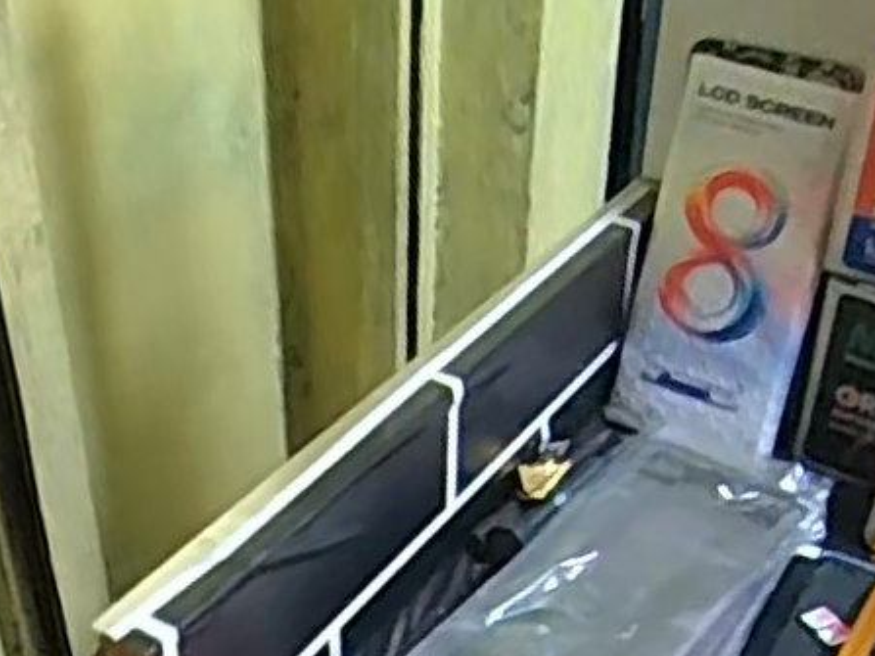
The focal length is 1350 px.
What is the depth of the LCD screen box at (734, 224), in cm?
58.8
